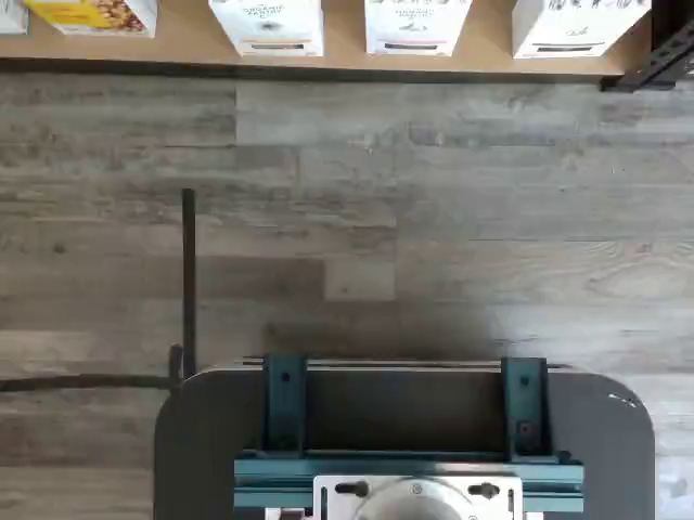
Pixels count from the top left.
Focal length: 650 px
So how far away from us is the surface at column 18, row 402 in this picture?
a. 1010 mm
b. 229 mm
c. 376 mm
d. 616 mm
a.

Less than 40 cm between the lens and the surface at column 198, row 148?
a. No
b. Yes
a.

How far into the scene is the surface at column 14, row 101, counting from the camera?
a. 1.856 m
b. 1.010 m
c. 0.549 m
b.

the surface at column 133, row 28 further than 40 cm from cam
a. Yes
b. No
a.

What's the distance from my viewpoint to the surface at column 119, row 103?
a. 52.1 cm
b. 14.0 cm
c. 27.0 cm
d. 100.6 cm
d.

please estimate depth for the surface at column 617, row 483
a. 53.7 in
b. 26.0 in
b.

